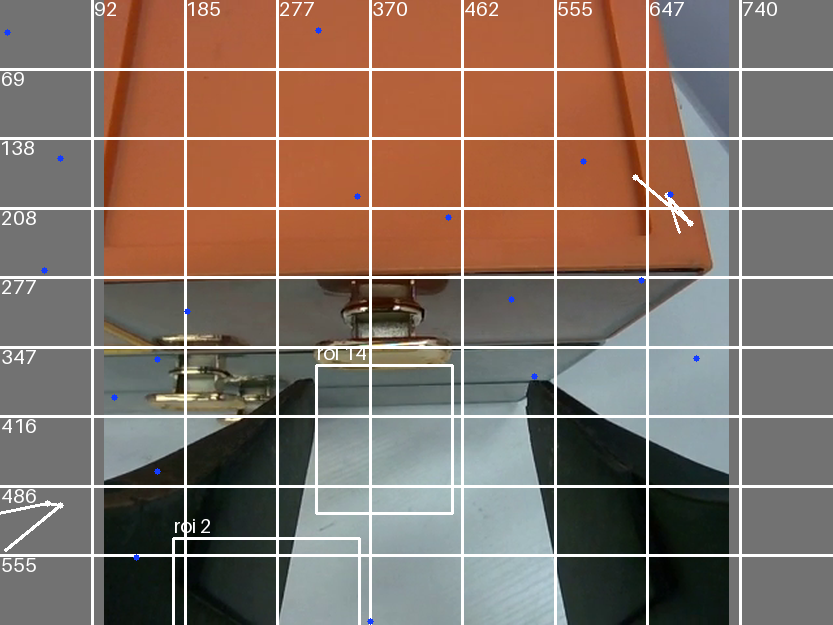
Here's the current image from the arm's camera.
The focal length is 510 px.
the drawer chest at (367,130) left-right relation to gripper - left
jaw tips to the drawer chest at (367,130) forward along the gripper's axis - 1.7 inches
